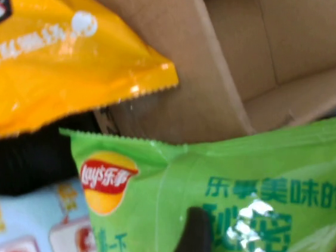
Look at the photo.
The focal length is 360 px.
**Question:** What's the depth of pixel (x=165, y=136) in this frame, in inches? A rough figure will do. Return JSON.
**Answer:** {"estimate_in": 8}

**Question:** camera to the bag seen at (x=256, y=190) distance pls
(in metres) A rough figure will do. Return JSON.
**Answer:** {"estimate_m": 0.11}

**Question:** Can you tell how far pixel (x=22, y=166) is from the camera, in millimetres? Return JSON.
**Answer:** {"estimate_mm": 236}

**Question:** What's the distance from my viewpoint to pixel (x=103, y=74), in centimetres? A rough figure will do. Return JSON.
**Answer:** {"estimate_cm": 18}

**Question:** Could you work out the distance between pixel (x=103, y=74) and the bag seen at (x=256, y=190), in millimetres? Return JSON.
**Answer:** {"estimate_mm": 100}

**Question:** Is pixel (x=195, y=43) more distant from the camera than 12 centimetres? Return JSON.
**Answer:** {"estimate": true}

